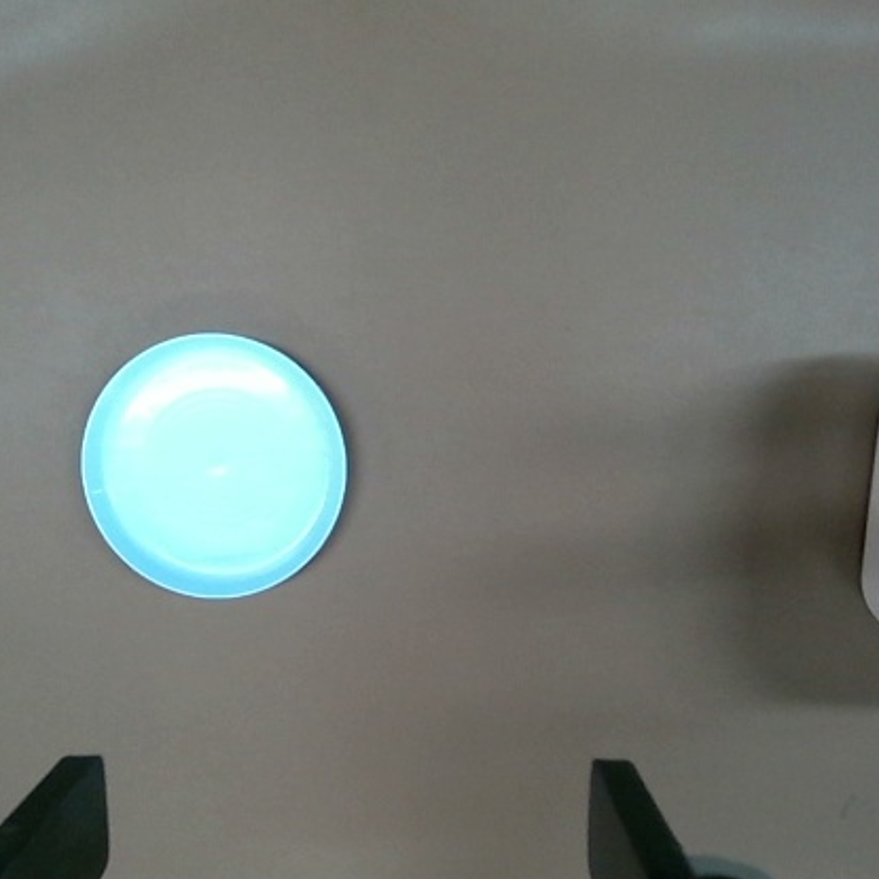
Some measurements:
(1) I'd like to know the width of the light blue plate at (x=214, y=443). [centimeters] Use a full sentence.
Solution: The light blue plate at (x=214, y=443) has a width of 18.5 cm.
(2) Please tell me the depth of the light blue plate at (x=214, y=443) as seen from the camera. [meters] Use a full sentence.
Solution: The depth of the light blue plate at (x=214, y=443) is 0.583 m.
